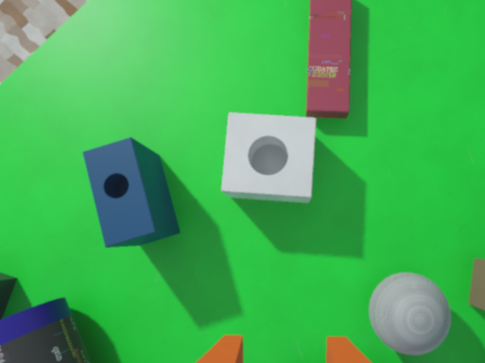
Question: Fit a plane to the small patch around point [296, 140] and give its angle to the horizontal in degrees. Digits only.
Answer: 0

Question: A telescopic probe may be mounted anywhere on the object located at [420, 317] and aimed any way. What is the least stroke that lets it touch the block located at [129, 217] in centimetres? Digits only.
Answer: 15.7

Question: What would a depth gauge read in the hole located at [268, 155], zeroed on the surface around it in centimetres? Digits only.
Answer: 2.7

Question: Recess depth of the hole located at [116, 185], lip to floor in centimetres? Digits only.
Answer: 2.5

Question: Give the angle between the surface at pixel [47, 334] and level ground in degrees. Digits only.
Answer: 59

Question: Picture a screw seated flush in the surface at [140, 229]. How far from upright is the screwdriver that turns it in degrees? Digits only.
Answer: 0

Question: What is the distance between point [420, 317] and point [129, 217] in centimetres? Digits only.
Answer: 20.5

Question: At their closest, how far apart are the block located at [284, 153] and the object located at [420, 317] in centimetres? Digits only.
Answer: 8.0

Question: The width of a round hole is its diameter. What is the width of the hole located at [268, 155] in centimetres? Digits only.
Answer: 3.0

